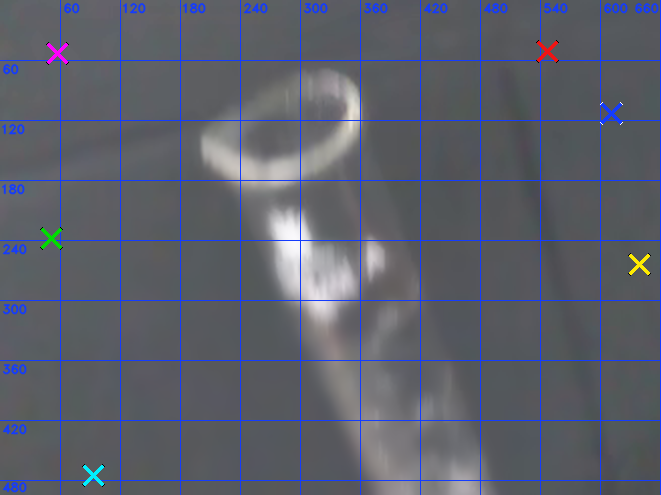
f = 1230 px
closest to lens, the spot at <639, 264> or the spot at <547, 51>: the spot at <639, 264>
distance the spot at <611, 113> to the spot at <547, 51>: 6 cm
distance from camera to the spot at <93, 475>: 45 cm
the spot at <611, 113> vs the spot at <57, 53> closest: the spot at <611, 113>
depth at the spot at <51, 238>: 57 cm
